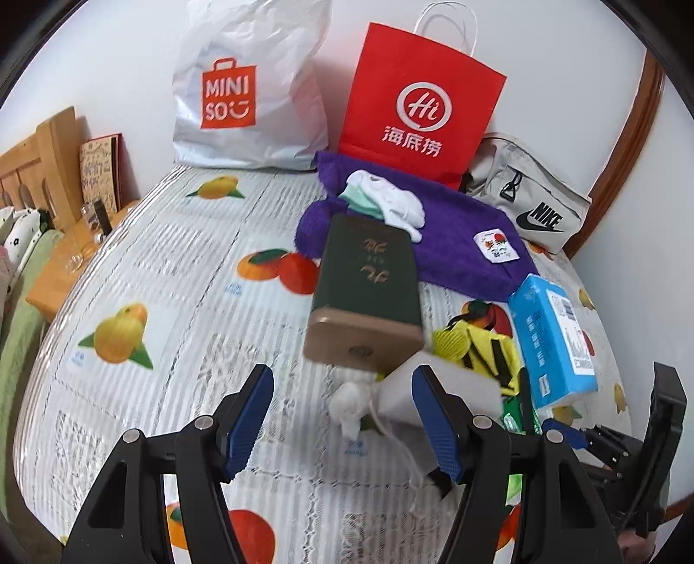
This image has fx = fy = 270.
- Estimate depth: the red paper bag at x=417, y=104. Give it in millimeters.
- 315 millimeters
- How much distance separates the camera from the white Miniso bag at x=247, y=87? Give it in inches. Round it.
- 9 inches
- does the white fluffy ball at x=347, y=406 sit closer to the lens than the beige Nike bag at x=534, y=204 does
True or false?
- True
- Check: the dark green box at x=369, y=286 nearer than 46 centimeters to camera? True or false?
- True
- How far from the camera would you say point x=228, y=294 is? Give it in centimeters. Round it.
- 23 centimeters
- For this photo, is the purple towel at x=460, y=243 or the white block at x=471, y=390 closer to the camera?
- The white block
